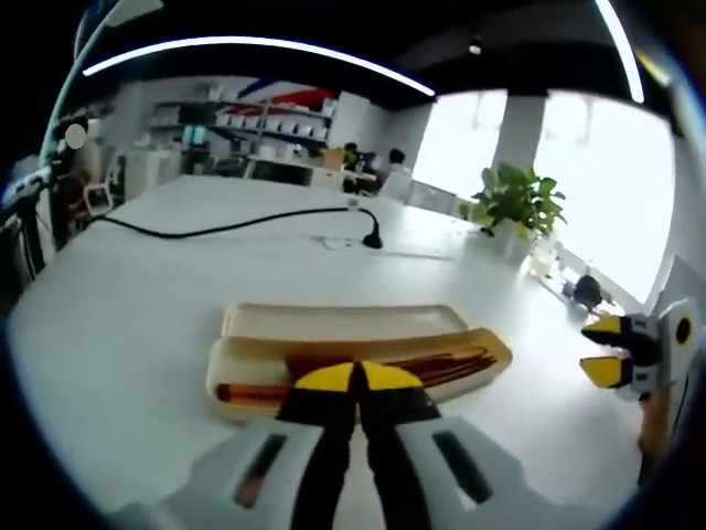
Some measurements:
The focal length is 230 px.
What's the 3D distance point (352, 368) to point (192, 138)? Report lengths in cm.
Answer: It comes to 388.6 cm.
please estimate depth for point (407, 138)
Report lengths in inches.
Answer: Somewhere near 164.2 in.
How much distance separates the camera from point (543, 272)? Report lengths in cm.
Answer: Approximately 59.7 cm.
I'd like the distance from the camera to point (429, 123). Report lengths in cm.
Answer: 357.0 cm, roughly.
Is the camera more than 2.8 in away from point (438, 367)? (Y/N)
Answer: Y.
